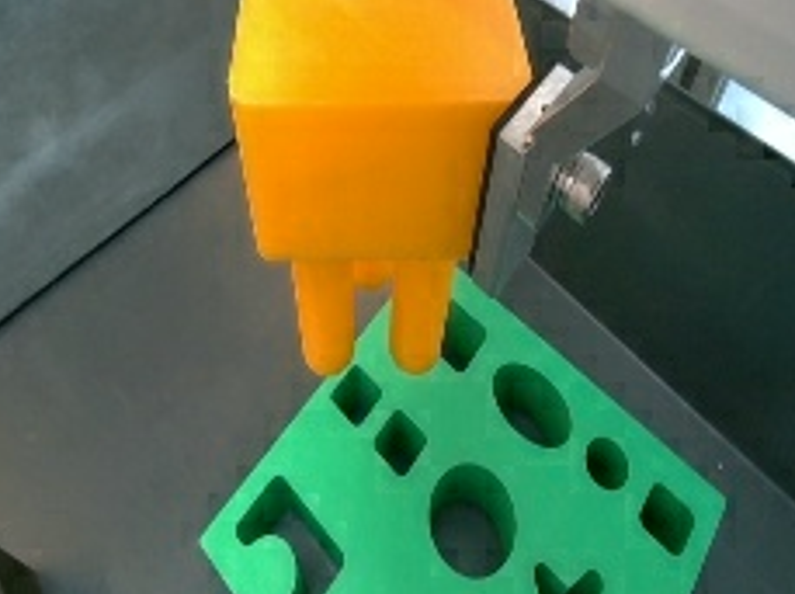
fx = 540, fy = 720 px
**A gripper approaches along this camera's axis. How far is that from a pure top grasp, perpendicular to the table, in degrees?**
34 deg

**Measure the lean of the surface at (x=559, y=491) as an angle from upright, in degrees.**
90 deg

